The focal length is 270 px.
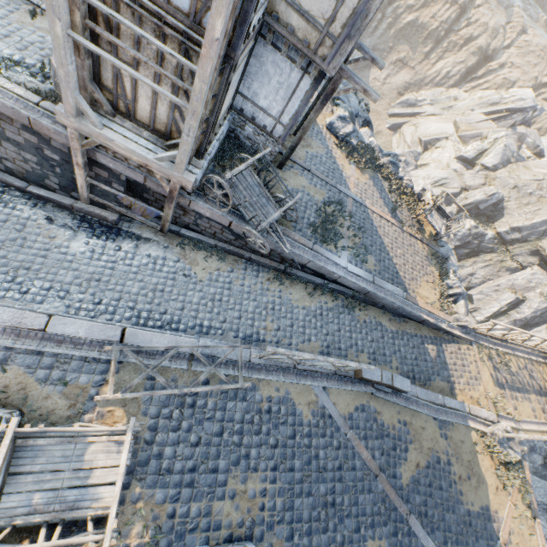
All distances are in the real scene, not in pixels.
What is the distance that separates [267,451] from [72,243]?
895cm

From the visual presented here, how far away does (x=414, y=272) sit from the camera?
12.8 meters

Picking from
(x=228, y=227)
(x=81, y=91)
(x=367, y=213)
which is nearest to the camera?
(x=81, y=91)

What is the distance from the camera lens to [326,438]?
7625 millimetres

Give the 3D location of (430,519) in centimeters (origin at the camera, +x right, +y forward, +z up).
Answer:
(465, 811, -729)

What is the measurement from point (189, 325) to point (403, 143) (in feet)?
127

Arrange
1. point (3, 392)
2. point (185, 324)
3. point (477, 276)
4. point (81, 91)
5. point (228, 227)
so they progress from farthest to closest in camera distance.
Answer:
point (477, 276), point (228, 227), point (185, 324), point (81, 91), point (3, 392)

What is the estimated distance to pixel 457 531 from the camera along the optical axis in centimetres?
838

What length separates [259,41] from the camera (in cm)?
797

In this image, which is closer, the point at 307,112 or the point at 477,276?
the point at 307,112

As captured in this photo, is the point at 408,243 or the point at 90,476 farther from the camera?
the point at 408,243

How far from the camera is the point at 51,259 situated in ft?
29.0

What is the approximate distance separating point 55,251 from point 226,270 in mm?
5596

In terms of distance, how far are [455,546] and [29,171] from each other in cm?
1771

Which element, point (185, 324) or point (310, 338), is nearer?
point (185, 324)

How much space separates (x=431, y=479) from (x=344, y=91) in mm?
12456

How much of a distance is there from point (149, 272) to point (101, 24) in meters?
6.51

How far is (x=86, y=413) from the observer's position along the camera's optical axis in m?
5.52

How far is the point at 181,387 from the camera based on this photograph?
6.47m

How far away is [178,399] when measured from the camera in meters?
6.34

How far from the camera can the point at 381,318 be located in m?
11.7

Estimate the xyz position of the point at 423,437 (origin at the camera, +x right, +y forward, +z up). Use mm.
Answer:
(5047, 9203, -5507)

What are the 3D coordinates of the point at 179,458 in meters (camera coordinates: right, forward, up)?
(-2.04, 5.92, -4.00)
